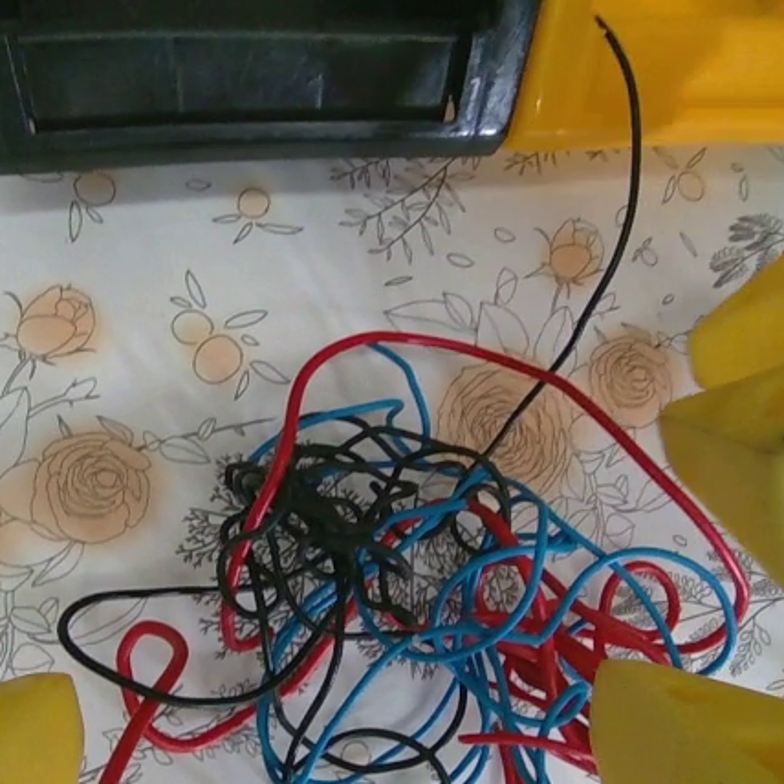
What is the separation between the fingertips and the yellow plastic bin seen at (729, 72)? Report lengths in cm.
17.3
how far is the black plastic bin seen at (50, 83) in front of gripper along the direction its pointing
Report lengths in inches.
3.2
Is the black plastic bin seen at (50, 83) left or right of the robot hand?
left
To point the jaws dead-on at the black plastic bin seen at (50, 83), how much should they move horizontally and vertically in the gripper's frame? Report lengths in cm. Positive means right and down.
[-5.4, -7.4]
